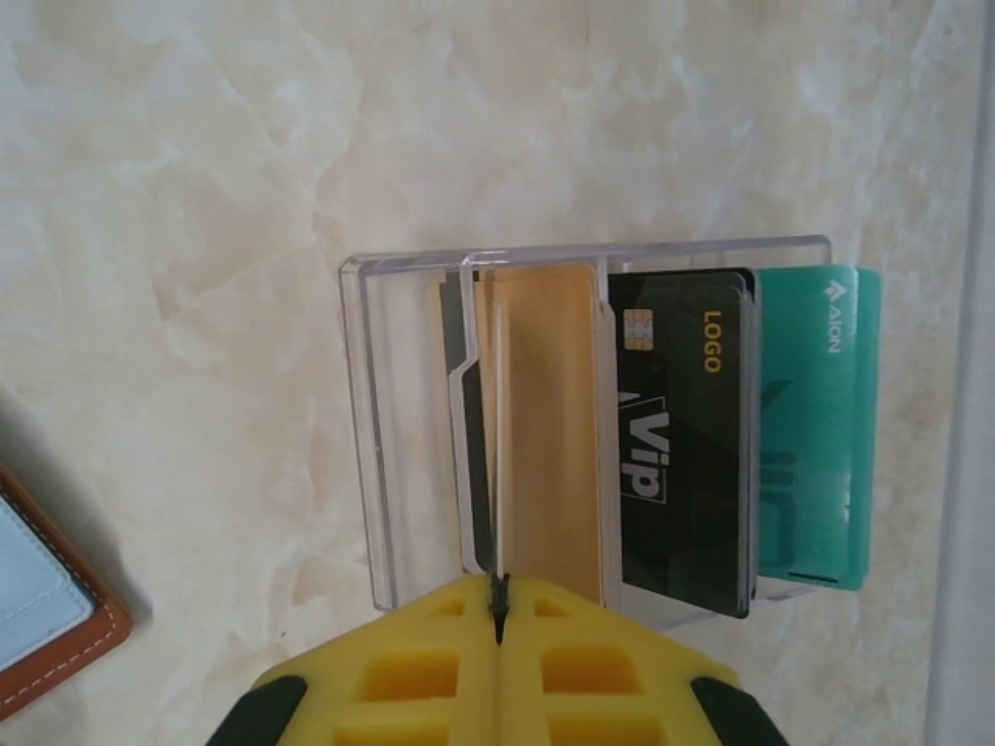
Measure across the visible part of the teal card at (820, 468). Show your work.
Actual size ≈ 8.9 cm
Edge pixels: (820, 266), (820, 583)
Size in the image = 583 - 266 = 317 px
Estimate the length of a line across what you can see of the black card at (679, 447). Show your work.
Actual size ≈ 8.8 cm
Edge pixels: (678, 274), (680, 599)
Size in the image = √((680 - 678)² + (599 - 274)²) = 325 px
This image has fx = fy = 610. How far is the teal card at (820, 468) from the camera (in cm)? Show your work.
Distance = focal length × actual size / size in the image = 610 × 8.9 / 317 = 17.1 cm
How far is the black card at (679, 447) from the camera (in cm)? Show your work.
Distance = focal length × actual size / size in the image = 610 × 8.8 / 325 = 16.5 cm
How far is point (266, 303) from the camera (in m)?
0.16
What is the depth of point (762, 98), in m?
0.23
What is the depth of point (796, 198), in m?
0.24
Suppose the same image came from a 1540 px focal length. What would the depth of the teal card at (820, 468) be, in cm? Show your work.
Distance = focal length × actual size / size in the image = 1540 × 8.9 / 317 = 43.2 cm
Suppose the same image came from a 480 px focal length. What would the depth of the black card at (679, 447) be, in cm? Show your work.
Distance = focal length × actual size / size in the image = 480 × 8.8 / 325 = 13.0 cm
